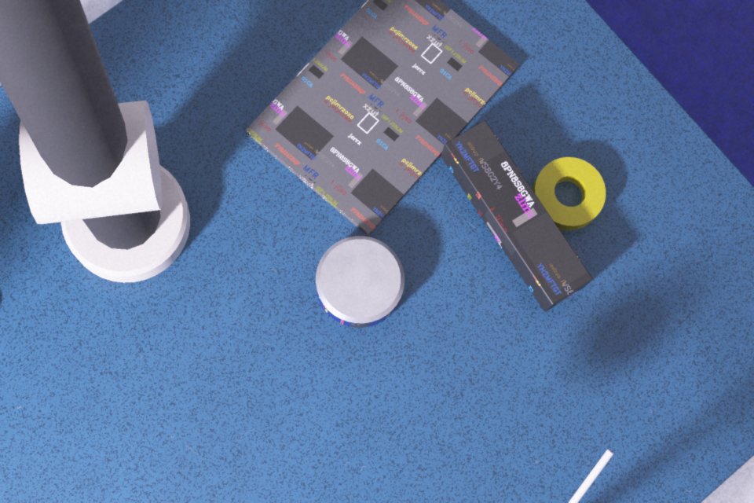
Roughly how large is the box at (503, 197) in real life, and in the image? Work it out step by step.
True size: about 18.9 cm
Opposite edges: (461, 134), (569, 296)
Apparent size = sqrt((569 - 461)^2 + (296 - 134)^2) = 195 px
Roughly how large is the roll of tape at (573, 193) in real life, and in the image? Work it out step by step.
True size: about 6.9 cm
Opposite edges: (552, 161), (591, 219)
Apparent size = sqrt((591 - 552)^2 + (219 - 161)^2) = 70 px
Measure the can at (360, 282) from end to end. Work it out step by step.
True size: about 8.8 cm
Opposite edges: (360, 236), (360, 327)
Apparent size = 327 - 236 = 91 px
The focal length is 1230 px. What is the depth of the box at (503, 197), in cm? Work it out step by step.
Depth = focal length * true size / apparent size = 1230 * 18.9 / 195 = 119.2 cm
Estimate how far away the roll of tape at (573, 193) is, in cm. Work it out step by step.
Depth = focal length * true size / apparent size = 1230 * 6.9 / 70 = 121.2 cm
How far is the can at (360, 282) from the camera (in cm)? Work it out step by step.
Depth = focal length * true size / apparent size = 1230 * 8.8 / 91 = 118.9 cm
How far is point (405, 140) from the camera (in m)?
1.226
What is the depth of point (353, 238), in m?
1.176
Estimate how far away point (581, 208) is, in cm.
120.9
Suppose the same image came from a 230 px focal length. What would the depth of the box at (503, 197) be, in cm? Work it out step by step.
Depth = focal length * true size / apparent size = 230 * 18.9 / 195 = 22.3 cm
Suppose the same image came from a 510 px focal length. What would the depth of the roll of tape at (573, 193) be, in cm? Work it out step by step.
Depth = focal length * true size / apparent size = 510 * 6.9 / 70 = 50.3 cm
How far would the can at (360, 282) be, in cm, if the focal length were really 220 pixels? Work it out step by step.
Depth = focal length * true size / apparent size = 220 * 8.8 / 91 = 21.3 cm
